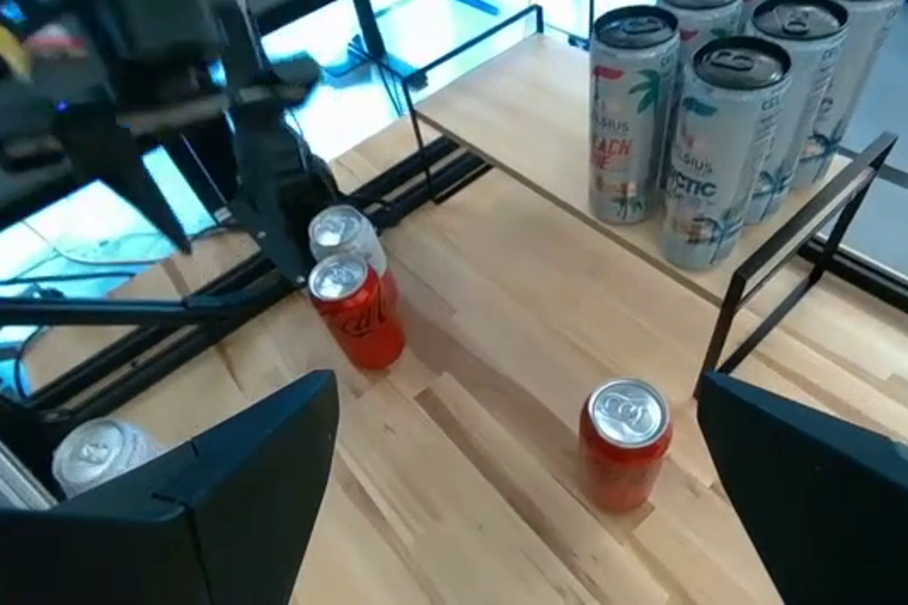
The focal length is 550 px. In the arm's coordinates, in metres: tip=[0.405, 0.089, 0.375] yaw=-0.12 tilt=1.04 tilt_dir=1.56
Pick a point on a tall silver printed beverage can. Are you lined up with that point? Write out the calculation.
Tall silver printed beverage can: pixel (740, 67)
Where the gripper would land if lowered vertically: below the image
Error right in the image ≈ 0.122 m
Error up in the image ≈ 0.242 m
Image right, in the arm's axes = (cos(yaw), sin(yaw)) = (cos(-0.12), sin(-0.12)) = (0.993, -0.120)
Image up, in the arm's axes = (-sin(yaw), cos(yaw)) = (0.120, 0.993)
Move = error right × image right + error up × image up = 0.122 × (0.993, -0.120) + 0.242 × (0.120, 0.993) = (0.150, 0.226) m
New position = tip + move = (0.405, 0.089) + (0.150, 0.226) = (0.555, 0.315) m
Distance to move = √(0.150² + 0.226²) = 0.271 m
Lined up (within 0.02 m)? 0.271 ≥ 0.02, so no
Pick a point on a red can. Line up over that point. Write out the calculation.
Red can: pixel (624, 416)
Where the gripper would land if lowered vertically: below the image
Error right in the image ≈ 0.039 m
Error up in the image ≈ 0.119 m
Image right, in the arm's axes = (cos(yaw), sin(yaw)) = (cos(-0.12), sin(-0.12)) = (0.993, -0.120)
Image up, in the arm's axes = (-sin(yaw), cos(yaw)) = (0.120, 0.993)
Move = error right × image right + error up × image up = 0.039 × (0.993, -0.120) + 0.119 × (0.120, 0.993) = (0.053, 0.113) m
New position = tip + move = (0.405, 0.089) + (0.053, 0.113) = (0.458, 0.202) m
Distance to move = √(0.053² + 0.113²) = 0.125 m
Lined up to begin with (within 0.02 m)? 0.125 ≥ 0.02, so no
